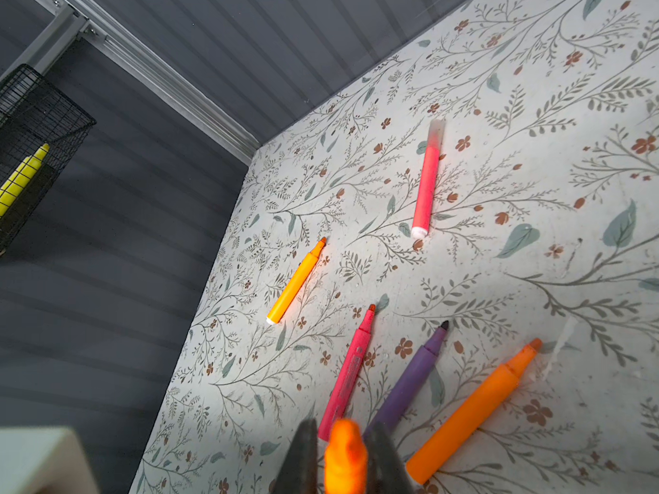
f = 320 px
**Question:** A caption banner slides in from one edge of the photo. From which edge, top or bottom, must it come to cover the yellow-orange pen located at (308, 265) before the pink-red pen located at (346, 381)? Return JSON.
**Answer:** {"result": "top"}

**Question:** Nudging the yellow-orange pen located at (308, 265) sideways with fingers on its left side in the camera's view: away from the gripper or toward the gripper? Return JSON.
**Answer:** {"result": "toward the gripper"}

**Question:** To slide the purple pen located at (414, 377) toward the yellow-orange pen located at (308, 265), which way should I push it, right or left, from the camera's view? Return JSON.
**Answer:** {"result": "left"}

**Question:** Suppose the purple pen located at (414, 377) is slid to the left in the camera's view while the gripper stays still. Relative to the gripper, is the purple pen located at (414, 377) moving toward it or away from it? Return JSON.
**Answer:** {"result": "toward it"}

